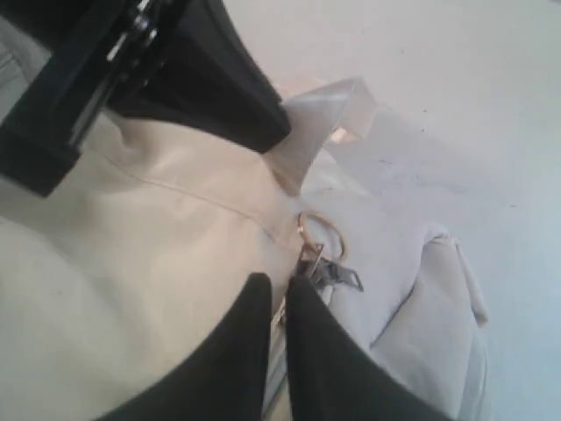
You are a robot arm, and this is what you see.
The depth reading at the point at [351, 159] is 41 centimetres.
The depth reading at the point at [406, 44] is 46 centimetres.
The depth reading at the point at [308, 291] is 11 centimetres.
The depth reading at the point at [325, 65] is 45 centimetres.
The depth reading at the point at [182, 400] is 6 centimetres.
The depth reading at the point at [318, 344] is 8 centimetres.
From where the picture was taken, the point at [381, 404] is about 6 centimetres away.
